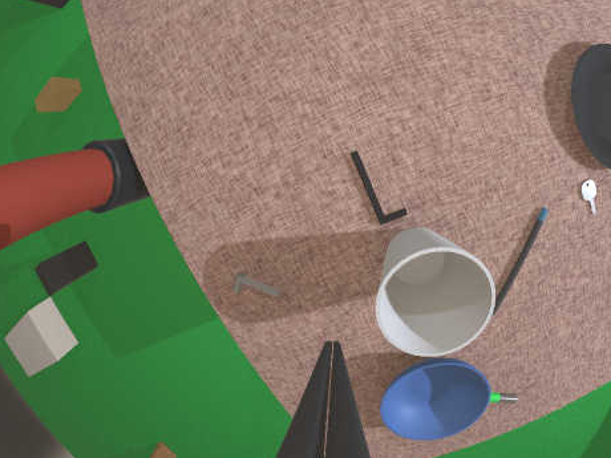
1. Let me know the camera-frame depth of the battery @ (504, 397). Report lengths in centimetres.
About 32.5 cm.
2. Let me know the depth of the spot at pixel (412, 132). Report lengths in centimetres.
About 28.3 cm.
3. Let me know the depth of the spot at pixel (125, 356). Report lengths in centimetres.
About 172.9 cm.
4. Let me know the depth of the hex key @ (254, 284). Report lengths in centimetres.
About 34.4 cm.
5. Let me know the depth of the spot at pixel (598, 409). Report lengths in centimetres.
About 126.2 cm.
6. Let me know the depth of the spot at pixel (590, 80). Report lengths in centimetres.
About 22.1 cm.
